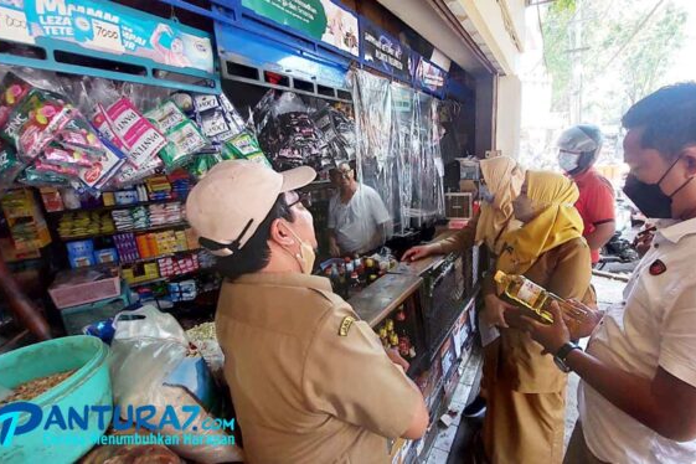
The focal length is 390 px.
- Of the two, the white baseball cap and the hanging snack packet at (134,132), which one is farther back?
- Looks like the hanging snack packet.
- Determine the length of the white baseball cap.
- About 11.3 inches, I think.
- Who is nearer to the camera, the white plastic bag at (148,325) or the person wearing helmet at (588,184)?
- That's the white plastic bag.
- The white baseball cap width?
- Close to 6.8 inches.
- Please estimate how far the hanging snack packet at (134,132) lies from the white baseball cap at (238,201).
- Around 17.0 inches.
